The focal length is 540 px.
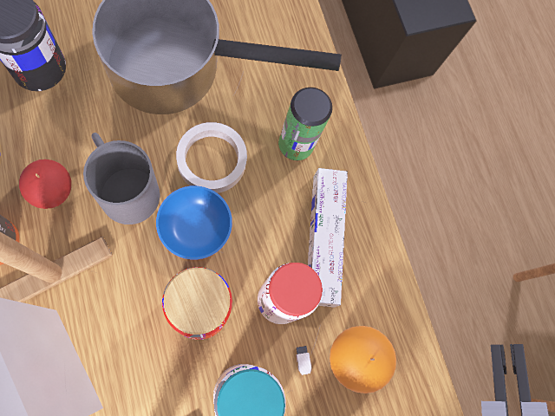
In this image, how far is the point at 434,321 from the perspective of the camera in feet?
5.667

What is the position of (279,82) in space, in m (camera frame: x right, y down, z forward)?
(0.003, -0.191, 0.833)

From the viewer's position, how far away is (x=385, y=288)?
0.770 metres

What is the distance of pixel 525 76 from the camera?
199.4 centimetres

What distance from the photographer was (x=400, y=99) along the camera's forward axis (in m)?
1.914

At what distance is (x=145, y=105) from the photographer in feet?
2.522

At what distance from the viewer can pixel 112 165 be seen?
732mm

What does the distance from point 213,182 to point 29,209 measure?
0.259 m

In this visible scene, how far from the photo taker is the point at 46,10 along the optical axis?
2.686 feet

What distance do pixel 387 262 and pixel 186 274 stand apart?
30.8 cm

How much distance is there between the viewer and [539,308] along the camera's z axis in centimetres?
177.8

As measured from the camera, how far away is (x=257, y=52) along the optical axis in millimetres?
725

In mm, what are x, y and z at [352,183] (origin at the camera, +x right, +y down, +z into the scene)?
(109, -36, 804)

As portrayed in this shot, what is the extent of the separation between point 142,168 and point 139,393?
0.990 feet

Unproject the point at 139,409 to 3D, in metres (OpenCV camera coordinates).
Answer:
(-0.178, 0.259, 0.690)
